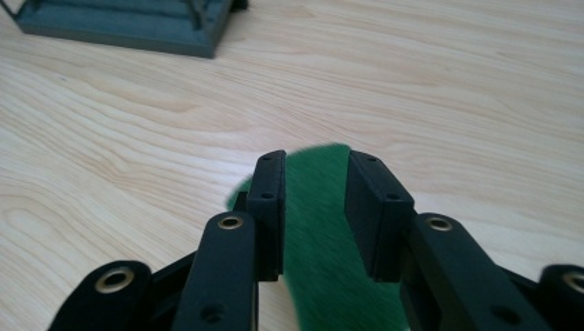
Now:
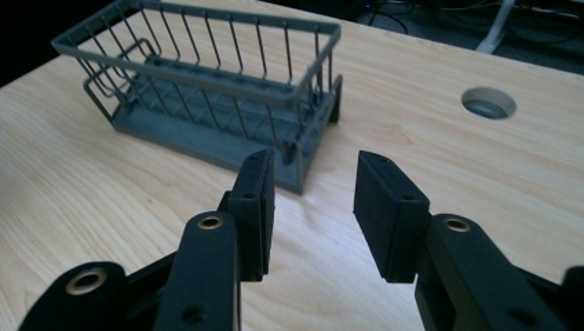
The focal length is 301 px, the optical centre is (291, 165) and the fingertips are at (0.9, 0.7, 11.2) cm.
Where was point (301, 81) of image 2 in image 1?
out of view
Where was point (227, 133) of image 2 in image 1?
[137, 13]
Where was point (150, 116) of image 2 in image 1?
[59, 10]
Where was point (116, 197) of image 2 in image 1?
[26, 81]
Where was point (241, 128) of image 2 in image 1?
[150, 7]
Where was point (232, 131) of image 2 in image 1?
[141, 11]
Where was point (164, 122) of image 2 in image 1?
[73, 13]
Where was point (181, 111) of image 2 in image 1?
[89, 2]
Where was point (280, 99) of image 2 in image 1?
out of view
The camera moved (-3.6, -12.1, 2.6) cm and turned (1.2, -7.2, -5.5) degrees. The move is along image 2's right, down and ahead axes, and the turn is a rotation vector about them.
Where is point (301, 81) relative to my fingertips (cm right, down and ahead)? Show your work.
In image 1: out of view, so can't triangulate
Depth ≈ 19.9 cm
Right of the camera = (x − centre x) × depth / focal length = (301 − 291) × 19.9 / 301 = 0.7 cm
Down from the camera = (y − centre y) × depth / focal length = (81 − 165) × 19.9 / 301 = -5.6 cm
Offset = (right, down, depth) − fingertips = (0.7, -5.6, 19.9) − (0.9, 0.7, 11.2) = (-0.2, -6.3, 8.7) cm
Would the fingertips close on that exact spot? no
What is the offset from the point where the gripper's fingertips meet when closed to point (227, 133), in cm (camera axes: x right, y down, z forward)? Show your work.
In image 1: (137, 13)
Lens distortion: small
Corrected for the turn = (137, 13) rotated by (-1.2, 7.2, 5.5) degrees = (197, 17)
Disparity in y = 17 − 133 = -116 px
Pixels from centre = 17 − 165 = -148 px
Depth = (focal length × move down − pixels from centre × move ahead) / disparity = (301 × (-12.1) − (-148) × 2.6) / (-116) = (-3642.1 − (-384.8)) / (-116) = -3257.3 / (-116) = 28.1 cm
Right of the camera = (x − centre x) × depth / focal length = (227 − 291) × 28.1 / 301 = -6.0 cm
Down from the camera = (y − centre y) × depth / focal length = (133 − 165) × 28.1 / 301 = -3.0 cm
Offset = (right, down, depth) − fingertips = (-6.0, -3.0, 28.1) − (0.9, 0.7, 11.2) = (-6.9, -3.7, 16.9) cm
Would the fingertips close on that exact spot? no
